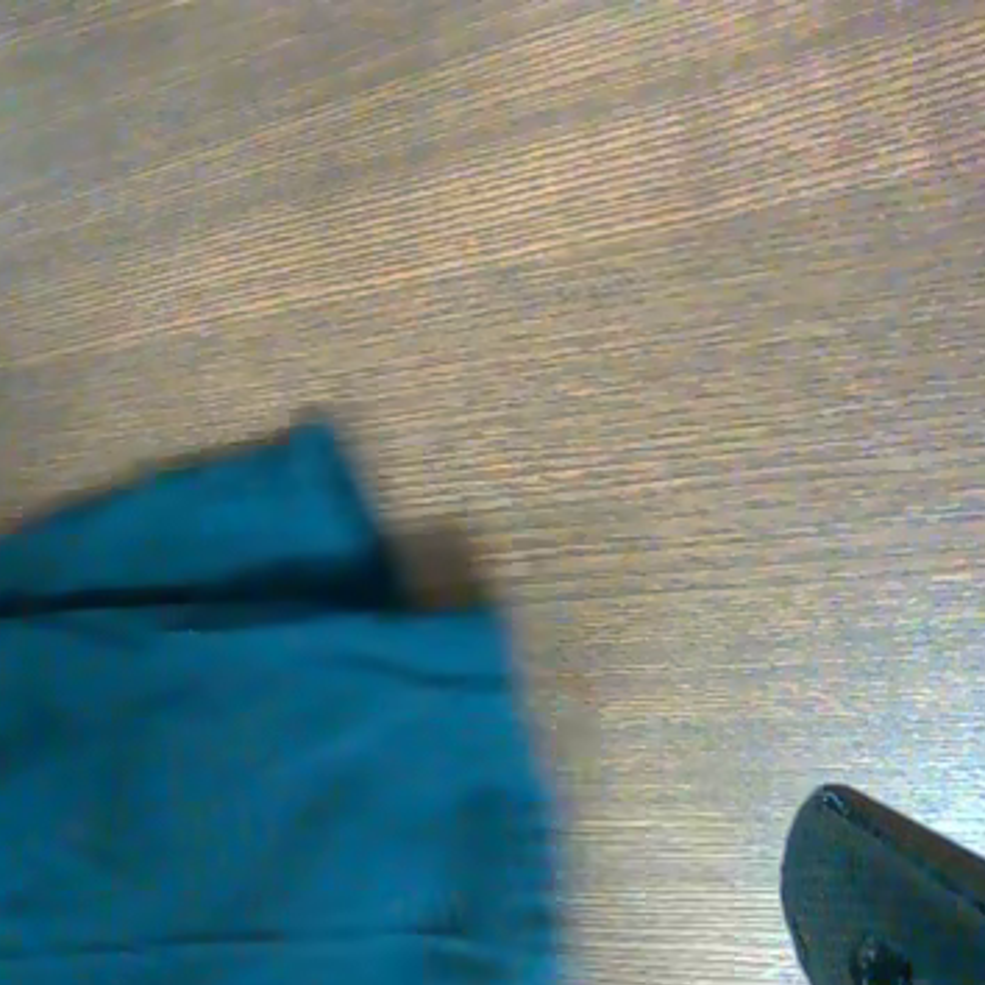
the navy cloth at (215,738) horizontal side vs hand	Left
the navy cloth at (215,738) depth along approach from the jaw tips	17.2 cm
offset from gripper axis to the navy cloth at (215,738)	5.3 cm left and 13.0 cm down
